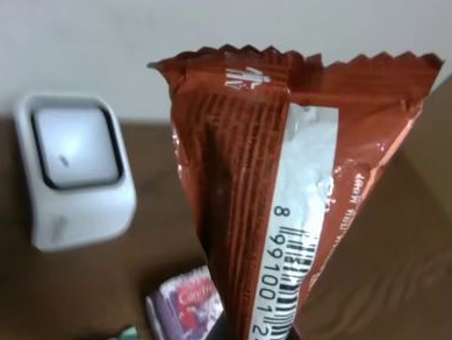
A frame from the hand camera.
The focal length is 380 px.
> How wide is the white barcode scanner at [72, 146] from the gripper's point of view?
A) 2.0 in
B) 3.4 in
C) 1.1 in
B)
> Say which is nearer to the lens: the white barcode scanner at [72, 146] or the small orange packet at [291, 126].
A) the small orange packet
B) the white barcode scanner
A)
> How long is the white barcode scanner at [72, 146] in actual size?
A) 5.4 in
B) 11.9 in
A)
